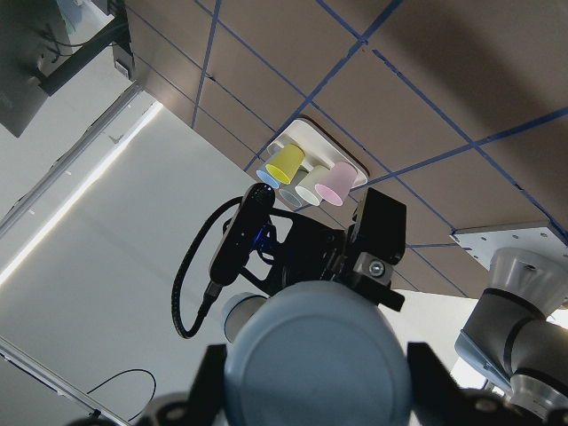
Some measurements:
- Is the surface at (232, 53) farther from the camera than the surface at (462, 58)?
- Yes
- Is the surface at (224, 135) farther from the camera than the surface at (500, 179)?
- Yes
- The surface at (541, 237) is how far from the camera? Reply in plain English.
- Looks like 28.1 inches.
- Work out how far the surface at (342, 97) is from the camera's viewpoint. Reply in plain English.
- Depth: 29.9 inches.
